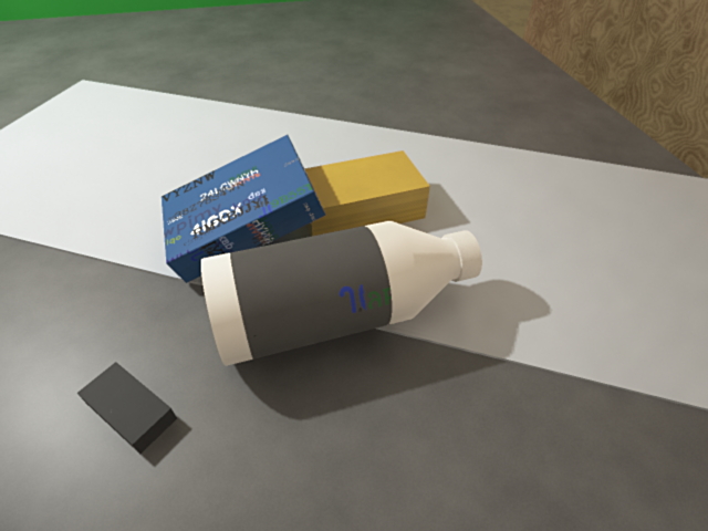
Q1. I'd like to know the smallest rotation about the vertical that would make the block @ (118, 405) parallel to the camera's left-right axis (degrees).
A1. 36

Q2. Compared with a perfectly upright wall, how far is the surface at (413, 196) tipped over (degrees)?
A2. 1

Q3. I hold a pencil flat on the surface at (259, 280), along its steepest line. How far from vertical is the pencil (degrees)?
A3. 70

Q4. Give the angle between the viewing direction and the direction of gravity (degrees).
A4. 44

